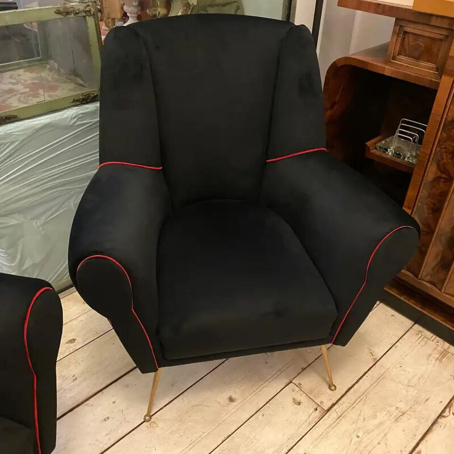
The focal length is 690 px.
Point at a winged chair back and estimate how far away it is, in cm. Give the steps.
Pixel: (210, 101)
Edges: (101, 106), (321, 96)
Size in pixels = √((321 − 101)² + (106 − 96)²) = 220 px
True size ≈ 58.2 cm
Distance = focal length × true size ÷ size in pixels = 690 × 58.2 ÷ 220 = 182.5 cm
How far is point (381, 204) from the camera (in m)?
1.626
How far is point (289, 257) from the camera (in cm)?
170.6
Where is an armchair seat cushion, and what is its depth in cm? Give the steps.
Pixel: (235, 282)
Edges: (157, 260), (336, 311)
Size in pixels = √((336 − 157)² + (311 − 260)²) = 186 px
True size ≈ 44.2 cm
Distance = focal length × true size ÷ size in pixels = 690 × 44.2 ÷ 186 = 164.0 cm
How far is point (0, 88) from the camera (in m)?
1.775
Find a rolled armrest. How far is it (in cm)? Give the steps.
Pixel: (121, 253)
Edges: (116, 163), (143, 371)
Size in pixels = √((143 − 116)² + (371 − 163)²) = 210 px
True size ≈ 46.8 cm
Distance = focal length × true size ÷ size in pixels = 690 × 46.8 ÷ 210 = 153.8 cm
